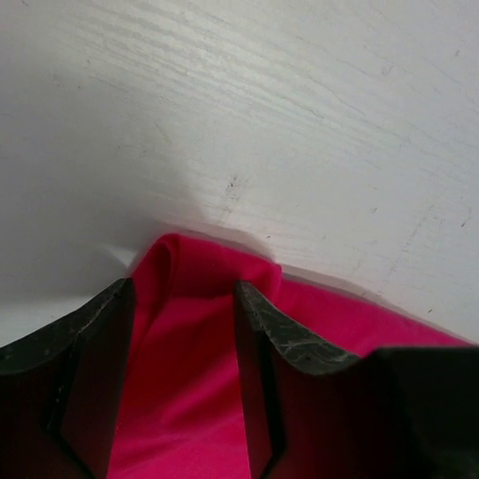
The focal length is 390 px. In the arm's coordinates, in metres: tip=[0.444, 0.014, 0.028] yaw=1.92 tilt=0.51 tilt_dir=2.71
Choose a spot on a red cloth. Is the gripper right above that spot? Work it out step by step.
Red cloth: at (180, 424)
Going straight down, the gripper lands at: (181, 286)
Error right in the image ≈ -0.005 m
Error up in the image ≈ -0.069 m
Image right, in the arm's axes = (cos(yaw), sin(yaw)) = (cos(1.92), sin(1.92)) = (-0.342, 0.940)
Image up, in the arm's axes = (-sin(yaw), cos(yaw)) = (-0.940, -0.342)
Move = error right · image right + error up · image up = -0.005 · (-0.342, 0.940) + (-0.069) · (-0.940, -0.342) = (0.067, 0.019) m
New position = tip + move = (0.444, 0.014) + (0.067, 0.019) = (0.511, 0.033) m
Distance to move = √(0.067² + 0.019²) = 0.070 m
Lined up (within 0.02 m)? 0.070 ≥ 0.02, so no
